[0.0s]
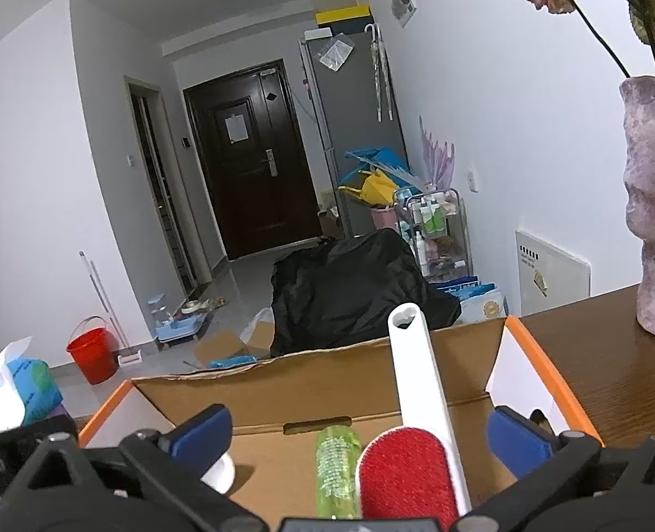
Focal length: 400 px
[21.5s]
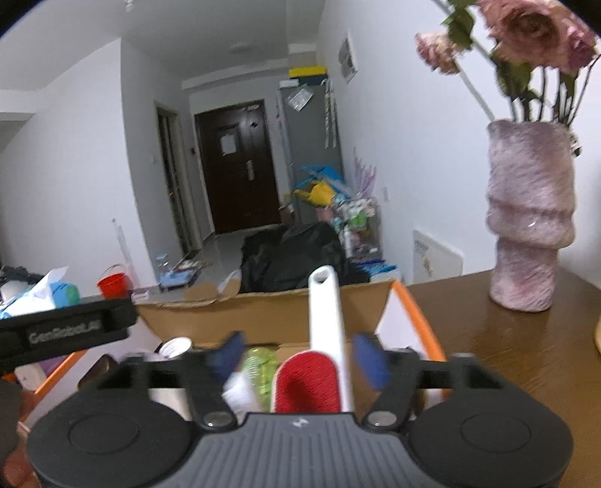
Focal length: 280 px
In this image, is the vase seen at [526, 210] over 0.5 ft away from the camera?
Yes.
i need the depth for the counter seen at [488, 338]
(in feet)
0.9 ft.
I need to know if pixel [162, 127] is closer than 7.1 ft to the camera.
No.
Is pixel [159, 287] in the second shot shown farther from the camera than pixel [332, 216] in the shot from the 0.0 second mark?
No.
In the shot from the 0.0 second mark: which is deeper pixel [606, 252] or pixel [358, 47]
Pixel [358, 47].
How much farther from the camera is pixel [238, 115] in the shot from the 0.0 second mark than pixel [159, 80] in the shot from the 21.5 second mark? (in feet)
5.3 ft.
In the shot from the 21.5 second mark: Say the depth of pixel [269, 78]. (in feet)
12.0 ft.
